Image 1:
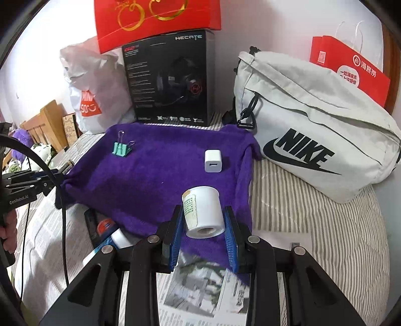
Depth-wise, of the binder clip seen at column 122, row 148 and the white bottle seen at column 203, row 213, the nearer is the white bottle.
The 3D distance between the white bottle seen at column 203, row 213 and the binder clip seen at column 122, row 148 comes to 27.6 cm.
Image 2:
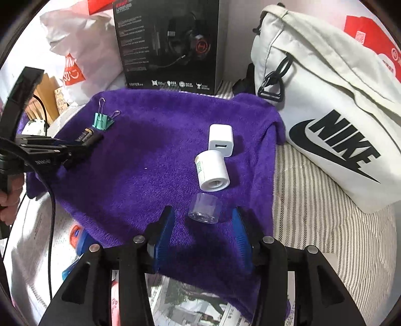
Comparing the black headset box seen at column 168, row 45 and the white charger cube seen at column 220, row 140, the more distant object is the black headset box.
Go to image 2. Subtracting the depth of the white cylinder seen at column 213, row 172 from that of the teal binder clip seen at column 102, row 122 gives 7.2 cm.
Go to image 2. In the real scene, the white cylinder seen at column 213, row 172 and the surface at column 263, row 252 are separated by 8.3 cm, point to point.
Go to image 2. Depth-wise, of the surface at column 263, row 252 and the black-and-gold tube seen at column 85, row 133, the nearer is the surface at column 263, row 252.
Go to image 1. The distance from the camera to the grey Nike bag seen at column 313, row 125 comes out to 18.1 cm.
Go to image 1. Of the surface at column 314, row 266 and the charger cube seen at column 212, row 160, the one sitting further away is the charger cube seen at column 212, row 160.
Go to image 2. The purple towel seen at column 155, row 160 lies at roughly 17.7 cm from the camera.
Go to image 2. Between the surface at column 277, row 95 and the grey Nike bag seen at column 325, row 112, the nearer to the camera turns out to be the grey Nike bag seen at column 325, row 112.
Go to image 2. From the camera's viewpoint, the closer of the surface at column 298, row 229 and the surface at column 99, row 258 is the surface at column 99, row 258.
